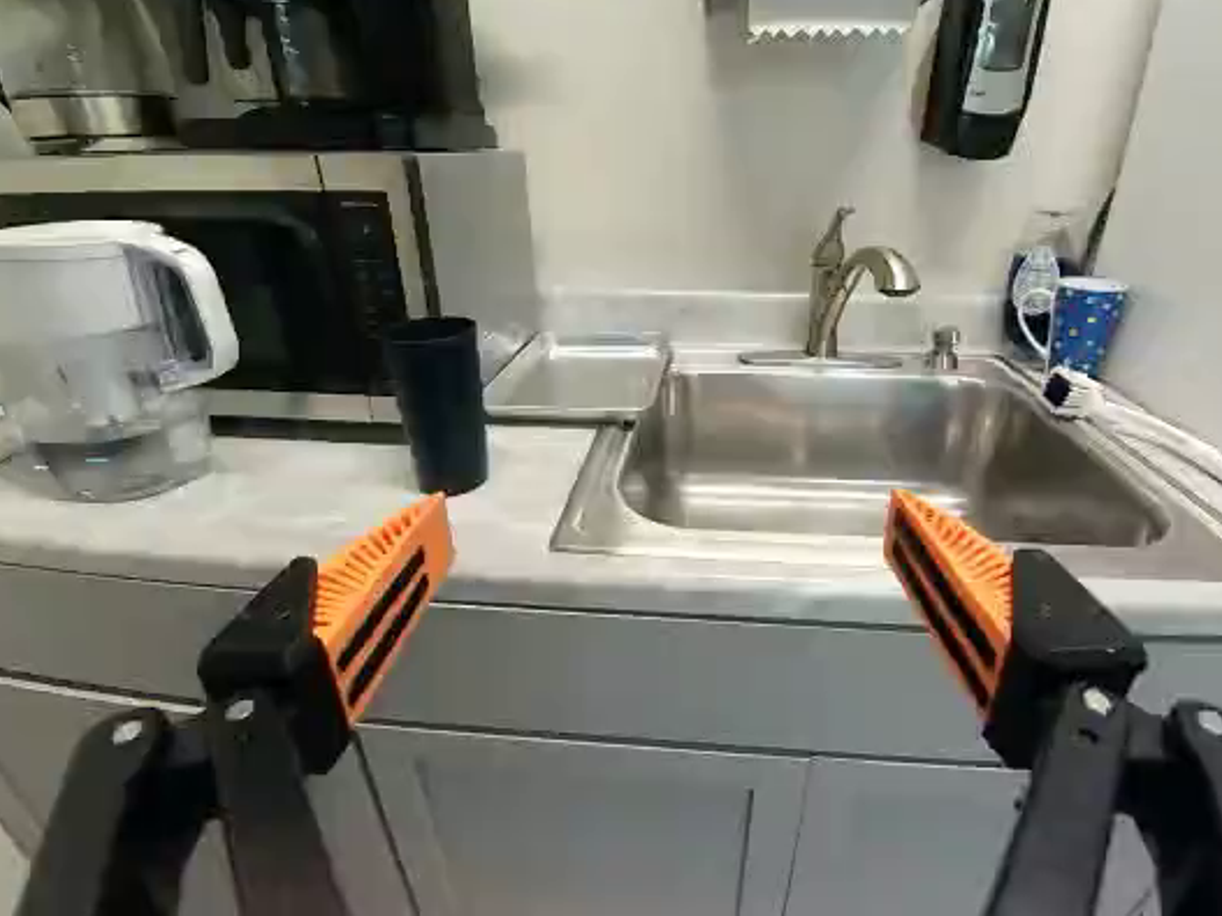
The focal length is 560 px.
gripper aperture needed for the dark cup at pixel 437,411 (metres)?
about 0.077 m
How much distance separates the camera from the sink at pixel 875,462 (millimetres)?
about 888 mm
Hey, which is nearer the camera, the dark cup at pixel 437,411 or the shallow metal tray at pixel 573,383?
the dark cup
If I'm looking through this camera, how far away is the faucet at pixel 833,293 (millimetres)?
about 822 mm
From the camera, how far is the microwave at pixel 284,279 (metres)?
about 0.592 m
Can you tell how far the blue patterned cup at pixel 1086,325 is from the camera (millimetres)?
about 788 mm
